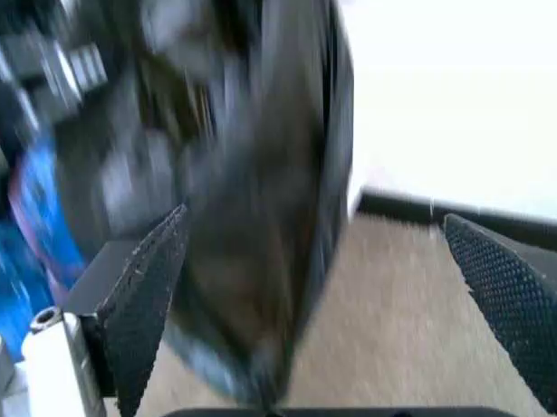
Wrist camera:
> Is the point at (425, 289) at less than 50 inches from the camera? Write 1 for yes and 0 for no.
1
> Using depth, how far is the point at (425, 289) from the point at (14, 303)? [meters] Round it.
0.78 meters
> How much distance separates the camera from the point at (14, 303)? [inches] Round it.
22 inches
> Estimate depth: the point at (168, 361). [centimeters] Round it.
55 centimeters
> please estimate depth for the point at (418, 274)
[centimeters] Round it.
55 centimeters
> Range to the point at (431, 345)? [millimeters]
482 millimeters
